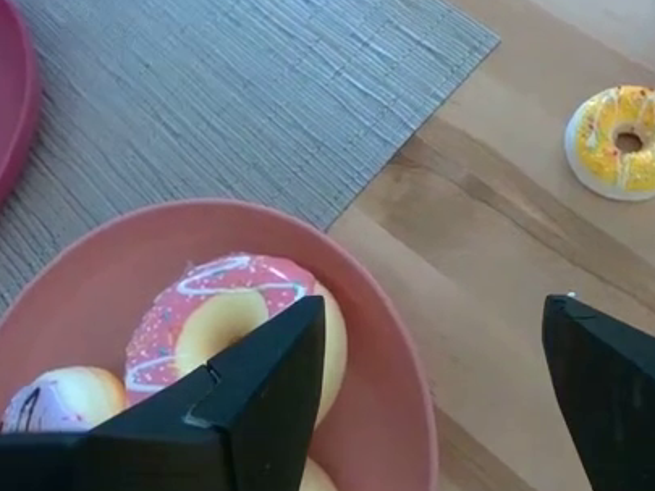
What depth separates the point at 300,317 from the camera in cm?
9.5

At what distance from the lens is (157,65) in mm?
294

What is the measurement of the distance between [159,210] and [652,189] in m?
0.202

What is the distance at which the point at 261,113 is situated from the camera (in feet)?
0.879

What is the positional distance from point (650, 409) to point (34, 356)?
9.82 inches

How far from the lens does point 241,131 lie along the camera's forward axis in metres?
0.268

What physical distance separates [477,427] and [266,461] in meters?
0.155

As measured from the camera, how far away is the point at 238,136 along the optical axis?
0.880ft

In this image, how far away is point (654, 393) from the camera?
2.57 inches

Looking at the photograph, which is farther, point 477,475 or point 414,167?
point 414,167

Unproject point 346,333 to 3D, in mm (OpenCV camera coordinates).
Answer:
(8, 35, 213)

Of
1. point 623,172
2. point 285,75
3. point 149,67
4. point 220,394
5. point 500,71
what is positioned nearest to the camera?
point 220,394

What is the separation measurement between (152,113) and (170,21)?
0.184ft

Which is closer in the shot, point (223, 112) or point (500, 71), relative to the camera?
point (500, 71)

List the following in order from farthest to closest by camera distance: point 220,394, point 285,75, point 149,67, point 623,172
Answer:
1. point 149,67
2. point 285,75
3. point 623,172
4. point 220,394

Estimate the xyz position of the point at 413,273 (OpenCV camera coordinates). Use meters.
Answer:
(0.038, 0.012, 0.226)

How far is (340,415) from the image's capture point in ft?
0.705

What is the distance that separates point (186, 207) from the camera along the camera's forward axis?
0.229 m

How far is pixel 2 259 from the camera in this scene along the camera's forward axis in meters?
0.289

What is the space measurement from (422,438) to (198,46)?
0.228 metres

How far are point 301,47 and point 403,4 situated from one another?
5.6 centimetres

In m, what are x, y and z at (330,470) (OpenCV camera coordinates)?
(0.002, 0.089, 0.211)
